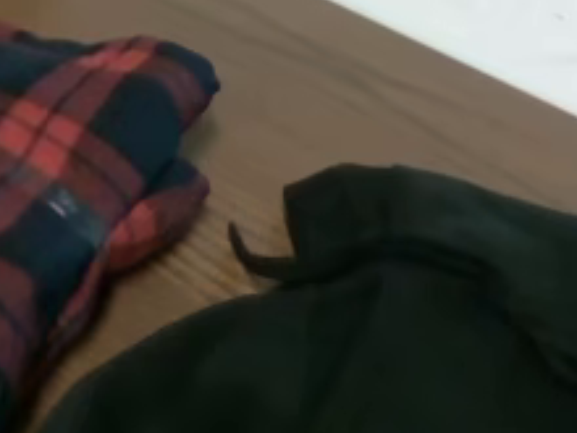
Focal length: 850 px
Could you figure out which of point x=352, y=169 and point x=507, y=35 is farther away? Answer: Point x=507, y=35.
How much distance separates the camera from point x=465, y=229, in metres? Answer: 0.363 meters.
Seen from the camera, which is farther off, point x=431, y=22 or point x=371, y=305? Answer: Point x=431, y=22.
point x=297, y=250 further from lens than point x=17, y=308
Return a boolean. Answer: True
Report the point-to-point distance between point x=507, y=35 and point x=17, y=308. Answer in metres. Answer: 0.455 meters.
